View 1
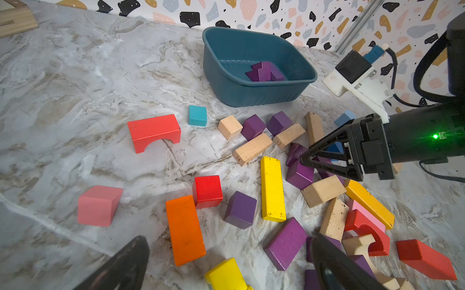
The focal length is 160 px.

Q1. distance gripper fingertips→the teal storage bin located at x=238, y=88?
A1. 9.1 in

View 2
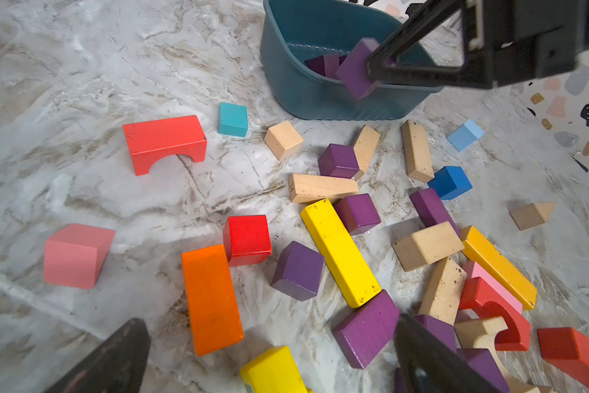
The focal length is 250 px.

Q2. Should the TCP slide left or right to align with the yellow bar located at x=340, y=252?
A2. right

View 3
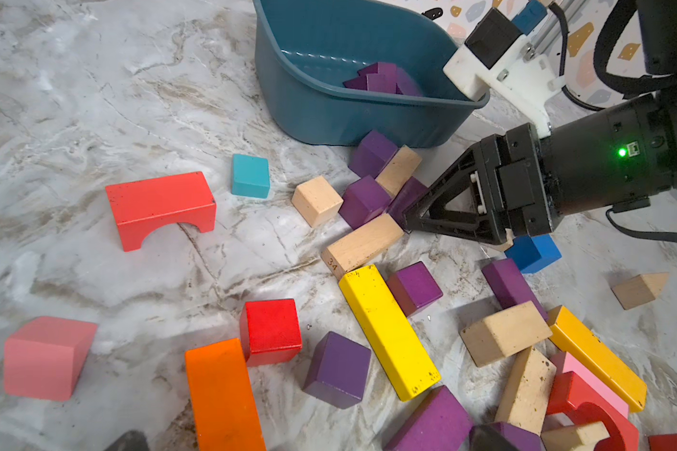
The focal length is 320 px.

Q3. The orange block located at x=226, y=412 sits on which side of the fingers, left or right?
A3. left

